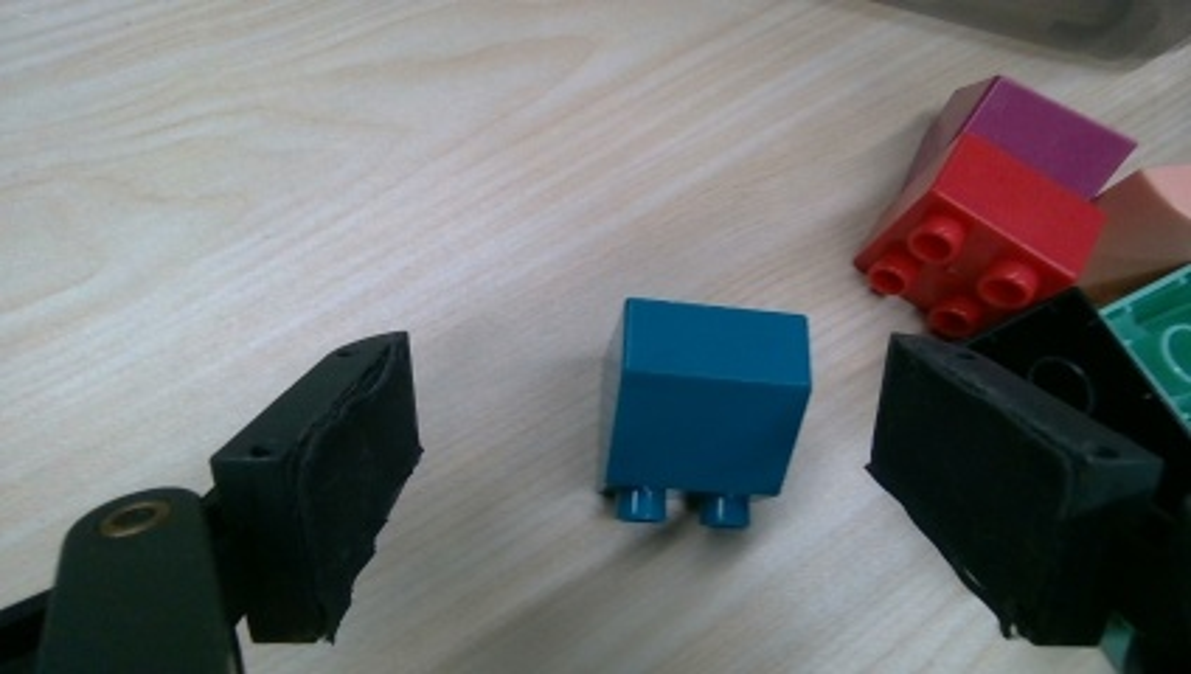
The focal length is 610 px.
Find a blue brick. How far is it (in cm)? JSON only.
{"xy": [709, 363], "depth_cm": 10.1}
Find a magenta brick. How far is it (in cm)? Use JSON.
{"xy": [1060, 141], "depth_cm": 12.8}
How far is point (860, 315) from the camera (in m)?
0.141
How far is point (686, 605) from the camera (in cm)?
11.6
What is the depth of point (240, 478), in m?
0.062
